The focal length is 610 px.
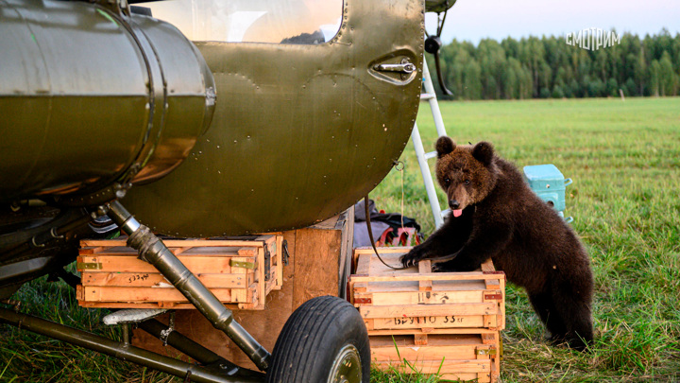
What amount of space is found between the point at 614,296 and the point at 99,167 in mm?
4157

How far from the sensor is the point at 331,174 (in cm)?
291

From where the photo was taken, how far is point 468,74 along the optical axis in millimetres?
44812

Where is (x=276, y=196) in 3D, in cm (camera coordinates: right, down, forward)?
(-30, 2, 285)

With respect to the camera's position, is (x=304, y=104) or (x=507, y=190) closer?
(x=304, y=104)

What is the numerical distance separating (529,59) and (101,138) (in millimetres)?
45796

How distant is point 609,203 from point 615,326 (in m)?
3.75

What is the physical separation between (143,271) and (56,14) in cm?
132

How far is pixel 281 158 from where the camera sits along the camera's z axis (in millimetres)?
2715

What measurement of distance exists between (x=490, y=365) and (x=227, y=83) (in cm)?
204

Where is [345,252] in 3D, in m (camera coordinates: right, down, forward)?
(0.03, 0.38, 3.80)

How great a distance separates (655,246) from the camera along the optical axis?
18.0 ft

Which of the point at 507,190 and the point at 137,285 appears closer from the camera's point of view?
the point at 137,285

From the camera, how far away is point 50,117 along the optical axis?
1.50 metres

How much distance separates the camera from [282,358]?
2246 millimetres

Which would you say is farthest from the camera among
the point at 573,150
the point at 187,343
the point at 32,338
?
the point at 573,150

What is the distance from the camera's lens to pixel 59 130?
60.4 inches

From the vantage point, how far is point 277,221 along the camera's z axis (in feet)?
9.81

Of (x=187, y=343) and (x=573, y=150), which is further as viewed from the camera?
(x=573, y=150)

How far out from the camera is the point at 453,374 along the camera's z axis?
3320 millimetres

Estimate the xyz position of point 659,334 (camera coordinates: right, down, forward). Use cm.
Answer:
(200, 89, 382)

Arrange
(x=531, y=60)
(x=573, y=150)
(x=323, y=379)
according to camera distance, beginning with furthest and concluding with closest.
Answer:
(x=531, y=60)
(x=573, y=150)
(x=323, y=379)

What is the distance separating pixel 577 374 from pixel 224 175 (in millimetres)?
2312
